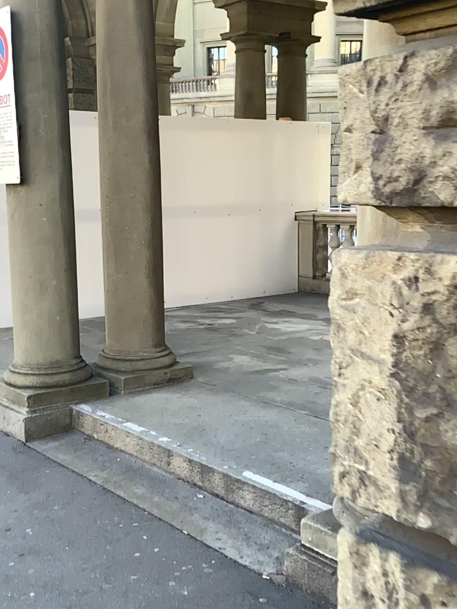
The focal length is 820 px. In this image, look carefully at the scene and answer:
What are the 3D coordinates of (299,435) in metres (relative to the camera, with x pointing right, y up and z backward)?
(0.36, -0.68, -4.26)

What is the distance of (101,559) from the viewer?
3.34 meters

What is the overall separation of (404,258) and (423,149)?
0.17 m

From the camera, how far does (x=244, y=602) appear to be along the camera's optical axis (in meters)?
2.99

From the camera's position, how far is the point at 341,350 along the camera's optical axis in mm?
1421

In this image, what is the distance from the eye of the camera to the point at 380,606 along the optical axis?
1.44 metres

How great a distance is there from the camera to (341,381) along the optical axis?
4.70 feet

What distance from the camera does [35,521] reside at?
12.3 feet

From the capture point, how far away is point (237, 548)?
343cm

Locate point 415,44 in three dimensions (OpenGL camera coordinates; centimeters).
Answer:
(29, 41, -130)

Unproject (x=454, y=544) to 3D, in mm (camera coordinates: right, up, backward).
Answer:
(357, -380, -1316)

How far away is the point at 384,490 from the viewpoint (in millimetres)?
1399

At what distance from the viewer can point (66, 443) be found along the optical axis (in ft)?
16.0
